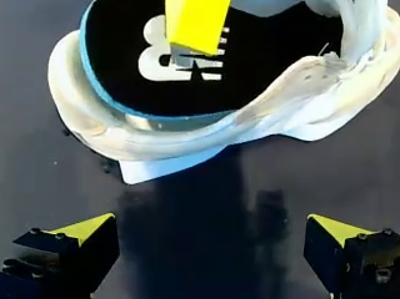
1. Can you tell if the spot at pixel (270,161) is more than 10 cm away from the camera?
Yes
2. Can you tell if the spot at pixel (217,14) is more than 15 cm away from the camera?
No
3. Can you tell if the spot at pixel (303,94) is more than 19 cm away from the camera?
No
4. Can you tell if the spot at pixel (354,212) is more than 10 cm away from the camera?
Yes
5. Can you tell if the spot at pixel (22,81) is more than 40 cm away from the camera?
No
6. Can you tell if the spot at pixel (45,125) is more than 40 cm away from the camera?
No
